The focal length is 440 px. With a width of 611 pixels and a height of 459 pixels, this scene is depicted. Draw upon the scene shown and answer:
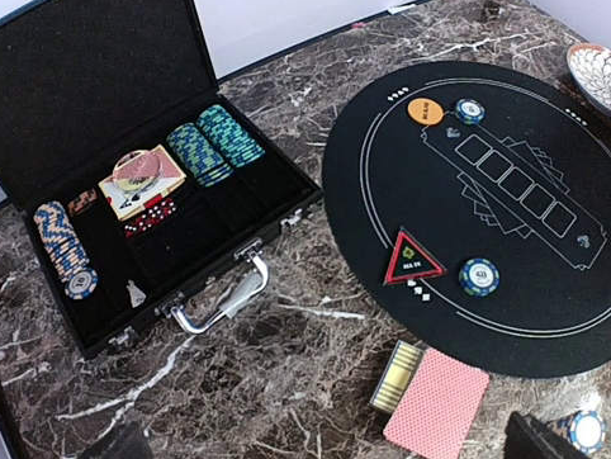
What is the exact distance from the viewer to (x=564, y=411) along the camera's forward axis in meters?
0.356

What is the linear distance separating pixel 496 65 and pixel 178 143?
50.5 centimetres

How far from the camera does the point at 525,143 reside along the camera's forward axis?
0.533 m

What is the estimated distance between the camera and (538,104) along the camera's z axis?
57.5 cm

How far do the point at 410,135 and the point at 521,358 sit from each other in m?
0.304

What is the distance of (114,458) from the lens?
7.7 cm

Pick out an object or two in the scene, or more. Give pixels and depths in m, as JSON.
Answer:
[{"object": "open black hinged case", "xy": [74, 80], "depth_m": 0.412}]

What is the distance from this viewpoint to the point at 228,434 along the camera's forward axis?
14.18 inches

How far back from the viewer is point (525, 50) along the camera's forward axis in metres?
0.656

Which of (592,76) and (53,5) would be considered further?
(592,76)

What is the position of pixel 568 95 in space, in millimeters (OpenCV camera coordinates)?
(426, -215, 592)

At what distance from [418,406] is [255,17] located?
1.764ft

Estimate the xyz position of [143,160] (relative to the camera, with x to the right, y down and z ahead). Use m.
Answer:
(-0.189, -0.080, 0.479)

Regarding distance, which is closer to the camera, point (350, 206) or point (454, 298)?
point (454, 298)

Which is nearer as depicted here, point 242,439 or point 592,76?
point 242,439

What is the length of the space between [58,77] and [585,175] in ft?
2.176

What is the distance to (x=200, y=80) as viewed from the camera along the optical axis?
1.711 feet

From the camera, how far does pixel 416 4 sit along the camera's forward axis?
0.728 m
